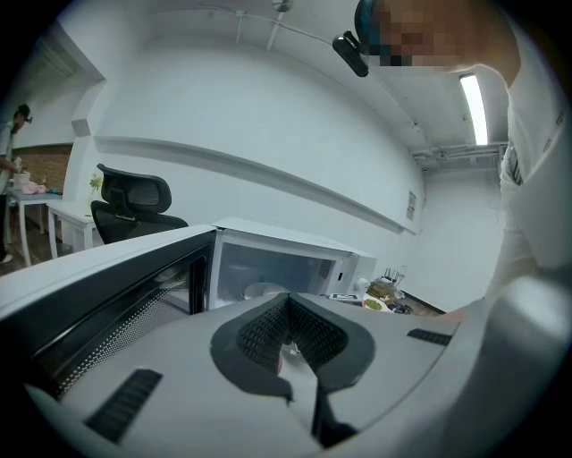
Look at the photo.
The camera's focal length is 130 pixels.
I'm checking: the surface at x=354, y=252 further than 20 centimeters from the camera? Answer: Yes.
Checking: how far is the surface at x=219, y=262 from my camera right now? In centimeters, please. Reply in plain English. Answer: It's roughly 26.2 centimeters from the lens.
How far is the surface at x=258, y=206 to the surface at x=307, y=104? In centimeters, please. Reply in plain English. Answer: Just about 128.1 centimeters.
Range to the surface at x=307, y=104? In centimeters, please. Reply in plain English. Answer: 117.6 centimeters from the camera.
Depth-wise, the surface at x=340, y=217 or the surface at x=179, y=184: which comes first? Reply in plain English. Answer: The surface at x=179, y=184, I think.
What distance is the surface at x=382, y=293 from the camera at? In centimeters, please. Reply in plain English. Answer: Estimated at 189.5 centimeters.
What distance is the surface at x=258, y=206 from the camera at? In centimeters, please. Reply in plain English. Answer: The depth is 133.8 centimeters.
